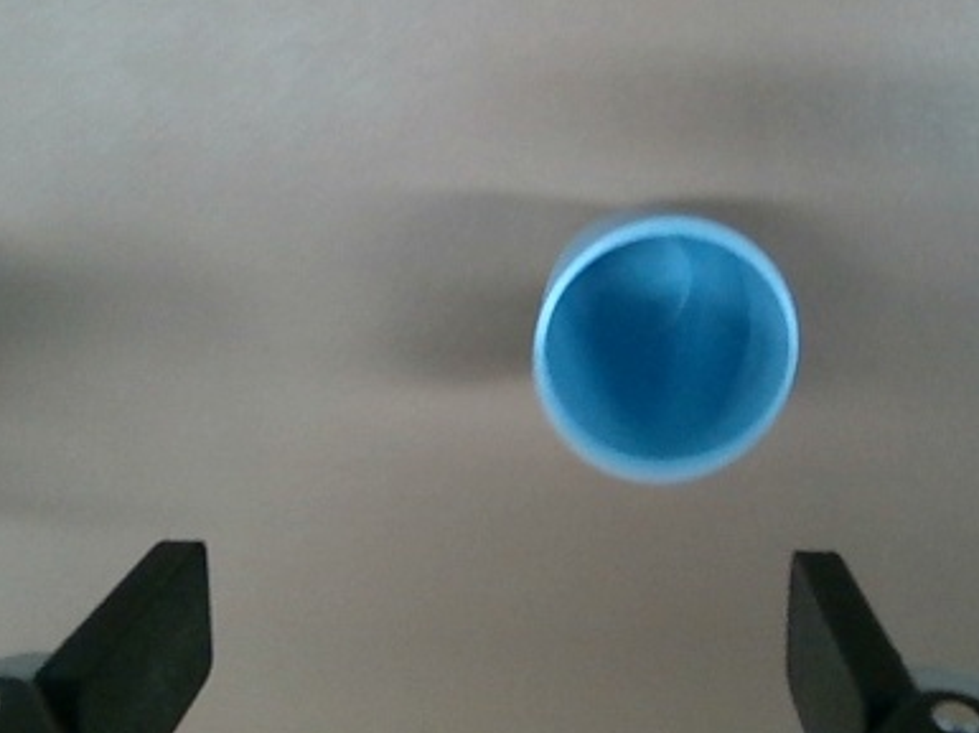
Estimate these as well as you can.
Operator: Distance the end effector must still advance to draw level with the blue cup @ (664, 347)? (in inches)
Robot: 8.6 inches more.
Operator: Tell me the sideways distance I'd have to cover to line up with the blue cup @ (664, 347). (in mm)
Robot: For the blue cup @ (664, 347): 50 millimetres right.
